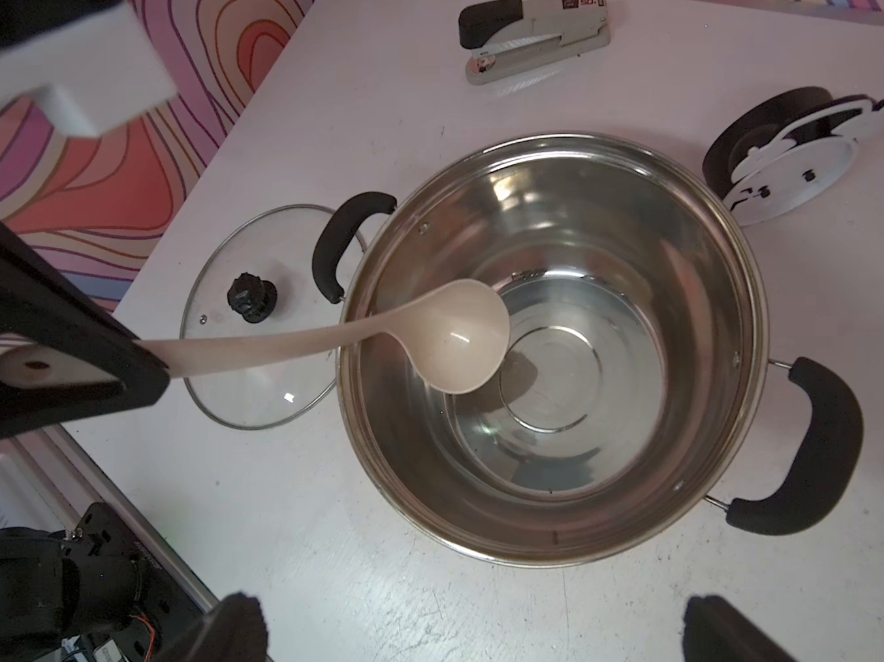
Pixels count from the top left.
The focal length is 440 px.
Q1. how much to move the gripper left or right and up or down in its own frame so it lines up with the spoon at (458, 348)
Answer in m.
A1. Left 0.020 m, down 0.049 m.

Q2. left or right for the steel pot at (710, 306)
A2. Right for the steel pot at (710, 306).

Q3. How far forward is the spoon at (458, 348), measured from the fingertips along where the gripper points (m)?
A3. Approximately 0.251 m.

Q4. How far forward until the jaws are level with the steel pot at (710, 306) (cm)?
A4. Approximately 20.7 cm.

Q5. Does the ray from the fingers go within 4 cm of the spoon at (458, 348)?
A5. nope

